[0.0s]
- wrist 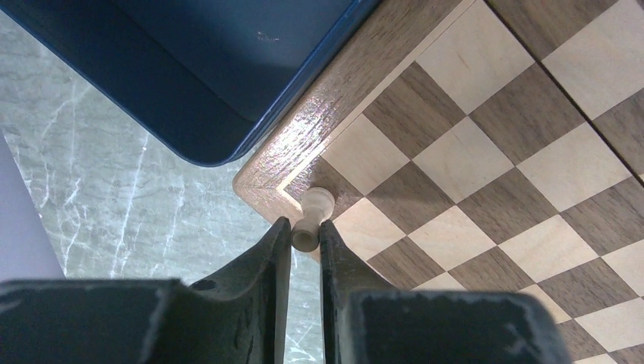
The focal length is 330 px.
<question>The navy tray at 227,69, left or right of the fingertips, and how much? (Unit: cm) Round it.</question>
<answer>Left 4 cm</answer>
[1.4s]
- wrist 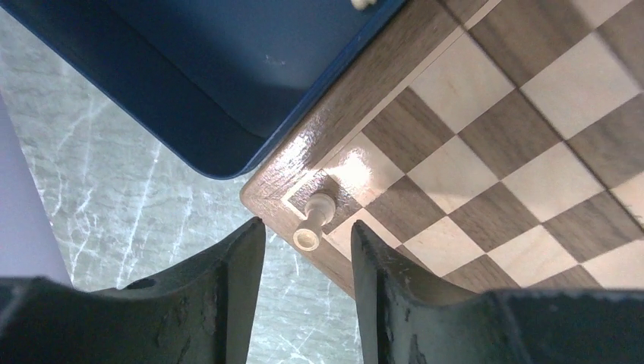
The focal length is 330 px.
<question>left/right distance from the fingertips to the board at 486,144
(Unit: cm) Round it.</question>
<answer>Right 8 cm</answer>
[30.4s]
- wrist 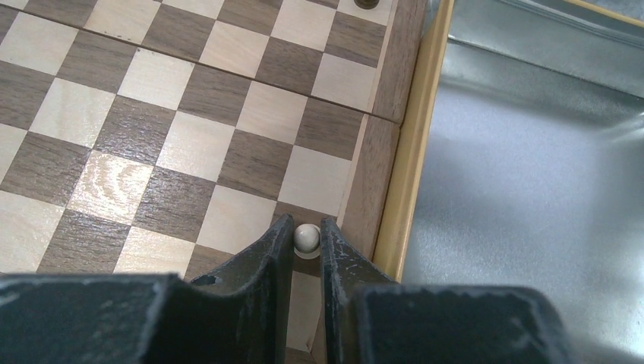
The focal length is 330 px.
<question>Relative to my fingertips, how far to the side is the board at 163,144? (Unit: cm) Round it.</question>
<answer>Left 7 cm</answer>
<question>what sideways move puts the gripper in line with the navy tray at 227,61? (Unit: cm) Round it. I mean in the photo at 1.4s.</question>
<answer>Left 5 cm</answer>
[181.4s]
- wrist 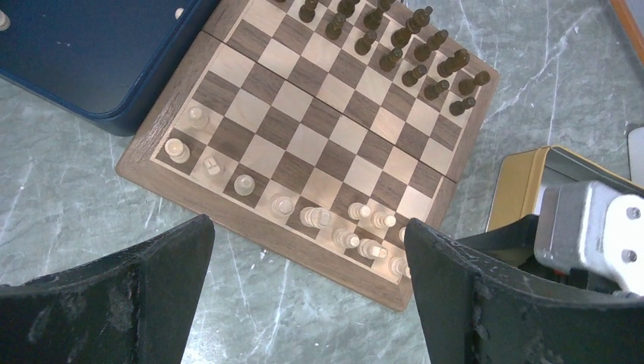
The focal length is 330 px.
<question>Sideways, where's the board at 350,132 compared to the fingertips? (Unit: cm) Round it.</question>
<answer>Right 3 cm</answer>
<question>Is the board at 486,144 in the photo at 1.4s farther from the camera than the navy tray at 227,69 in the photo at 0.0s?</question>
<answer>No</answer>
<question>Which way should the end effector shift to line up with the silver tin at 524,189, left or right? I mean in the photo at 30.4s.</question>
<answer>Right</answer>
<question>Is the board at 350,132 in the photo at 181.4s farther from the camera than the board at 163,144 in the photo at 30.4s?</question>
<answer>Yes</answer>
